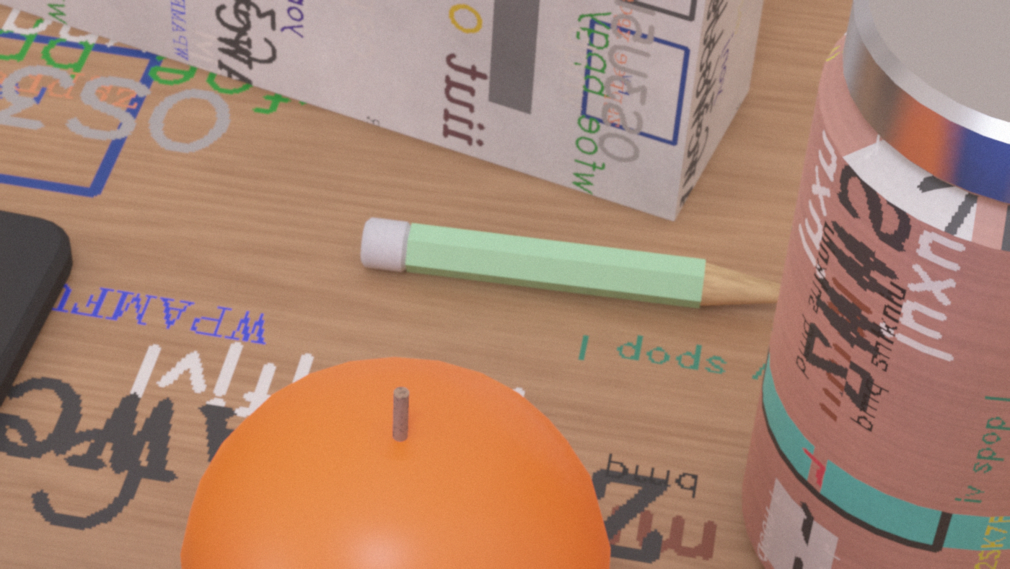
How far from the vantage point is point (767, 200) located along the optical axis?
0.500m

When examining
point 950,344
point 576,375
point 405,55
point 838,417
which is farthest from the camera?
point 405,55

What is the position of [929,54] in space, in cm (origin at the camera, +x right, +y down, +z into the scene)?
(6.4, -3.5, 33.5)

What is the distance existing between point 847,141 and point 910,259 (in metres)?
0.021

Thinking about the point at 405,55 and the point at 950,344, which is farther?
the point at 405,55

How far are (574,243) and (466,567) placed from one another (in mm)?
140

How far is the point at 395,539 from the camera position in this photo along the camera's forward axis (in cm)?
34.3

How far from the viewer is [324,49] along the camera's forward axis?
50.2 centimetres

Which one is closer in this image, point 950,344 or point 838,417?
point 950,344

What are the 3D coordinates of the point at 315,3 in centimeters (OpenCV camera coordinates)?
(-4.2, -6.3, 49.4)

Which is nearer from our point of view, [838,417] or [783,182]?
[838,417]

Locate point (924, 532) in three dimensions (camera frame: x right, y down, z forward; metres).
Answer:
(0.072, 0.043, 0.380)

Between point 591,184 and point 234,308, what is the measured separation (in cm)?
8.6

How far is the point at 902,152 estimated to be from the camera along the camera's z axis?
0.338 meters

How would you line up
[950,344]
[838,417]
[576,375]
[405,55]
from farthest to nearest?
[405,55]
[576,375]
[838,417]
[950,344]

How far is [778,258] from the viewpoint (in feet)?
1.597

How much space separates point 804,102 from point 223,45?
0.453 feet

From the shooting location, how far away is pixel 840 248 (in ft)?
1.169

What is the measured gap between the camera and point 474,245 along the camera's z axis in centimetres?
47.0

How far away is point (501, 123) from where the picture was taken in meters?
0.495

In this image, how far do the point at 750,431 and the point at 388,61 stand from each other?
120mm

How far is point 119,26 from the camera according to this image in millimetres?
525

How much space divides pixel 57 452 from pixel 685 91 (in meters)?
0.150
